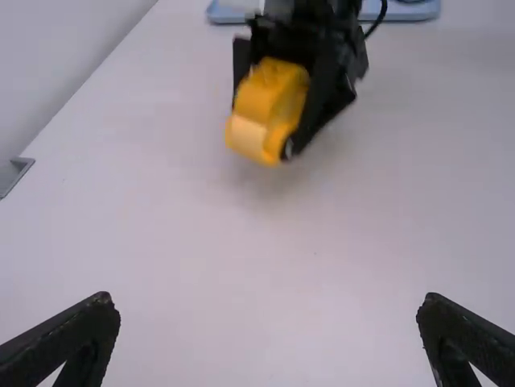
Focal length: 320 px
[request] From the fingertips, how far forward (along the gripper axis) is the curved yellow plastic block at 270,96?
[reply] The curved yellow plastic block at 270,96: 17 cm.
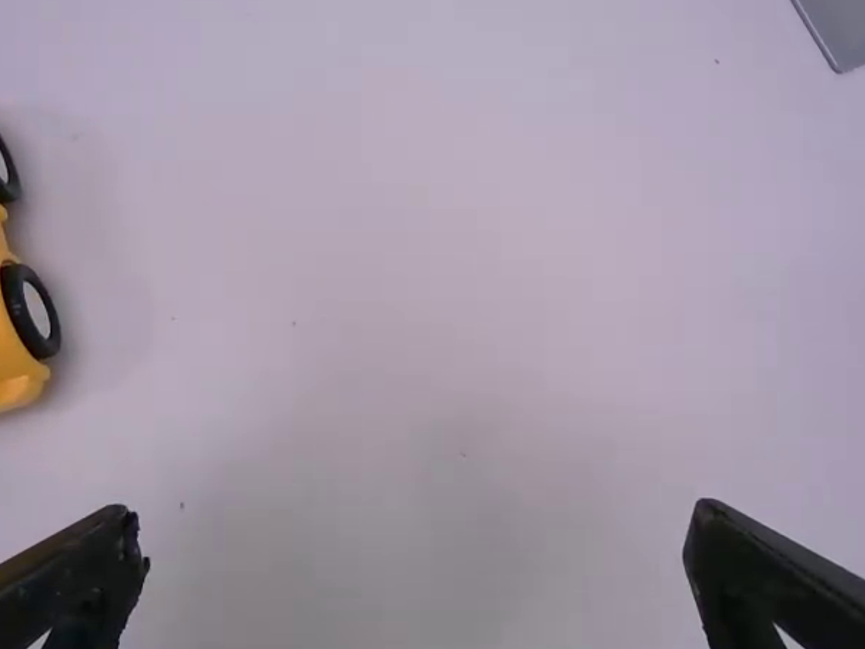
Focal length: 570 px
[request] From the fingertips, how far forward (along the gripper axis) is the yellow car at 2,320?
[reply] The yellow car at 2,320: 5 cm.
